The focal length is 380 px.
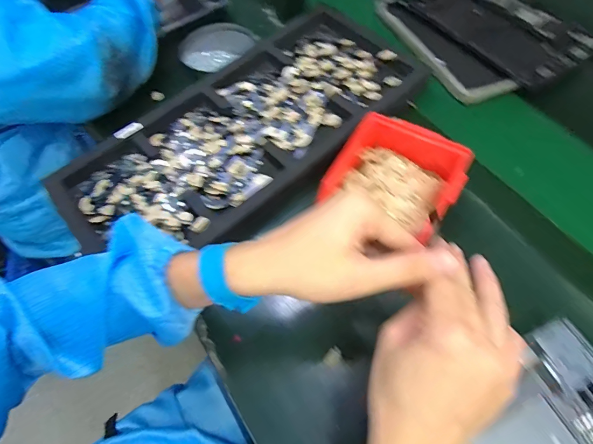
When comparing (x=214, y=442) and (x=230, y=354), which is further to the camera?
(x=214, y=442)

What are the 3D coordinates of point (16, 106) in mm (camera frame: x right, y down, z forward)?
(-349, -145, 469)

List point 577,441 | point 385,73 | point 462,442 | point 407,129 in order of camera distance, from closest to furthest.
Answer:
point 462,442
point 577,441
point 407,129
point 385,73

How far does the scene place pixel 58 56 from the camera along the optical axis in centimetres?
43.8

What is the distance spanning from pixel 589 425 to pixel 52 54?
0.649 m

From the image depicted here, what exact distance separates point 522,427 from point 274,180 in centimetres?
33.7

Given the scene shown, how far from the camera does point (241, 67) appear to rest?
1.811 ft

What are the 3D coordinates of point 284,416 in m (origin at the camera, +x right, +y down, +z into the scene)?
(-0.012, 0.196, 0.385)

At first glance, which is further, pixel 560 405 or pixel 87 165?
pixel 87 165

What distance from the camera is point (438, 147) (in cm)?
41.5

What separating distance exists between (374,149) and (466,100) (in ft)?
0.563

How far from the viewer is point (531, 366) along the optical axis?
0.341 metres

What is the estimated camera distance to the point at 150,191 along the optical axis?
467mm

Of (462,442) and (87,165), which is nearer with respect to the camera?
(462,442)

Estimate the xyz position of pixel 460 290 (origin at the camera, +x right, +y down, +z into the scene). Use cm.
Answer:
(10.9, 4.5, 25.4)

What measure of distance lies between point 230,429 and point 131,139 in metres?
0.393

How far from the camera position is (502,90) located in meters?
0.519

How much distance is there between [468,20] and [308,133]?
0.346m

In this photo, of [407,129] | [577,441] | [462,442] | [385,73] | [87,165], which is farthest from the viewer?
[385,73]

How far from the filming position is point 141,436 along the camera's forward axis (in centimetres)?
46.6

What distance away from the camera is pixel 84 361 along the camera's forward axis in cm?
31.1

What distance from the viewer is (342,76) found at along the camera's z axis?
1.750 ft

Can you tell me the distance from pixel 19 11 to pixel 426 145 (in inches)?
18.78
